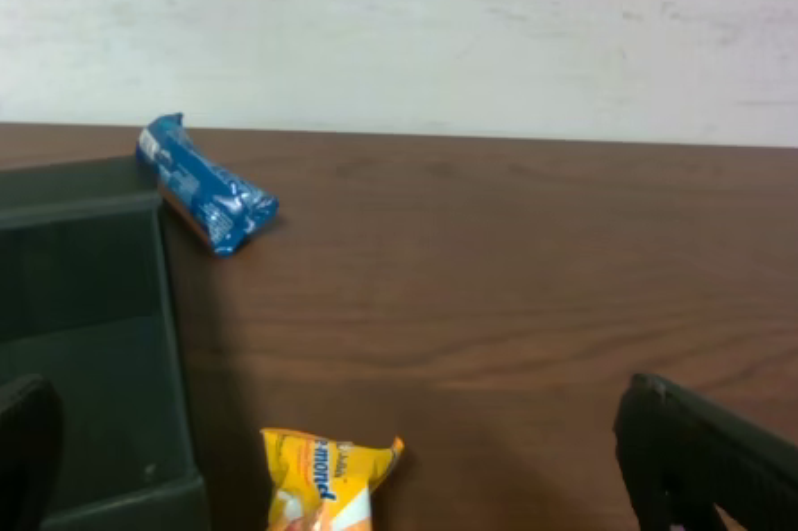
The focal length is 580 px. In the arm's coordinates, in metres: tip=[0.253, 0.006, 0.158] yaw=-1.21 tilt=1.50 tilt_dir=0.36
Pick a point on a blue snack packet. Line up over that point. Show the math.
Blue snack packet: at (222, 202)
Where the gripper would land: below the image
Error right in the image ≈ -0.081 m
Error up in the image ≈ 0.305 m
Image right, in the arm's axes = (cos(yaw), sin(yaw)) = (cos(-1.21), sin(-1.21)) = (0.353, -0.936)
Image up, in the arm's axes = (-sin(yaw), cos(yaw)) = (0.936, 0.353)
Move = error right × image right + error up × image up = -0.081 × (0.353, -0.936) + 0.305 × (0.936, 0.353) = (0.257, 0.183) m
Target = tip + move = (0.253, 0.006) + (0.257, 0.183) = (0.510, 0.189) m
Distance to move = √(0.257² + 0.183²) = 0.315 m
Lined up before moving (within 0.02 m)? 0.315 ≥ 0.02, so no
